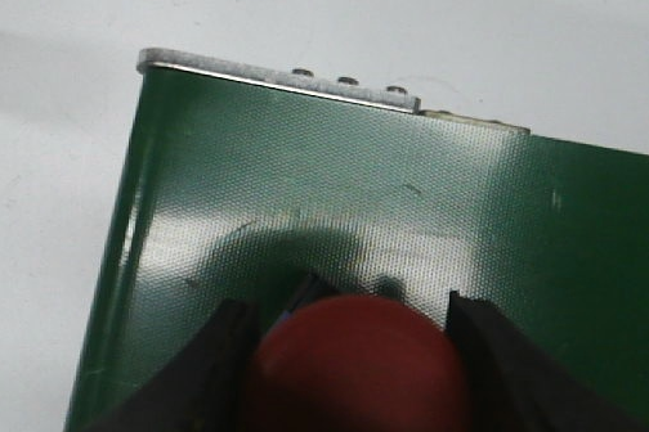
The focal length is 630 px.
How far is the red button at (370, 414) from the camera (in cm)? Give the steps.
Actual span ≈ 3.8 cm
Endpoints: (238, 414), (469, 414)
Apparent span = 469 − 238 = 231 px
Depth = focal length × actual span / apparent span = 630 × 3.8 / 231 = 10.4 cm
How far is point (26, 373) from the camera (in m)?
0.23
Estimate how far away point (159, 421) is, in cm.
7.8
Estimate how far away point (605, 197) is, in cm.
17.9
